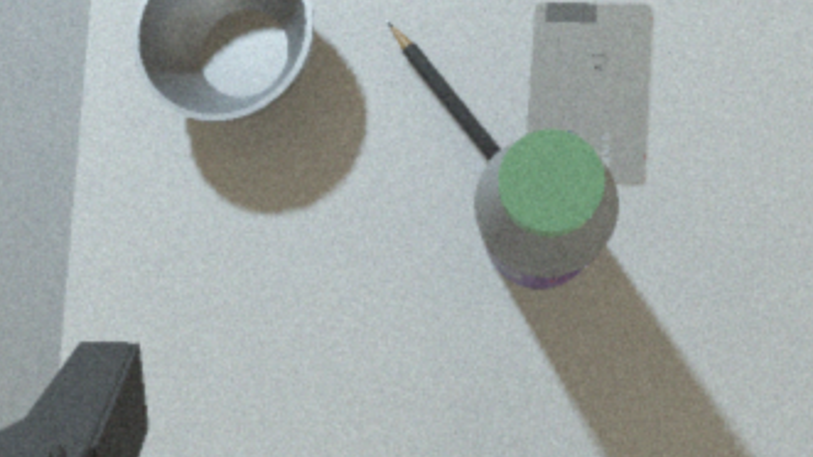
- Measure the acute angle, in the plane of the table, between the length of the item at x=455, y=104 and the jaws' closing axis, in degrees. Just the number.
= 53
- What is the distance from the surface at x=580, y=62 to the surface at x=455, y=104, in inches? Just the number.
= 2.5
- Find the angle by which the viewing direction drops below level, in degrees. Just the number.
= 79
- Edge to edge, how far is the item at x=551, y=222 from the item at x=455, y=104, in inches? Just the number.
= 0.3
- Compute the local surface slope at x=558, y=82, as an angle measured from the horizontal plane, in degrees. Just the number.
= 0
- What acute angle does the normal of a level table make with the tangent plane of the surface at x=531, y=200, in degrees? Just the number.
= 90
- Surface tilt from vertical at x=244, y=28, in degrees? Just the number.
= 90
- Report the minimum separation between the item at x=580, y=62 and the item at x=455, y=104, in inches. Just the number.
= 0.2
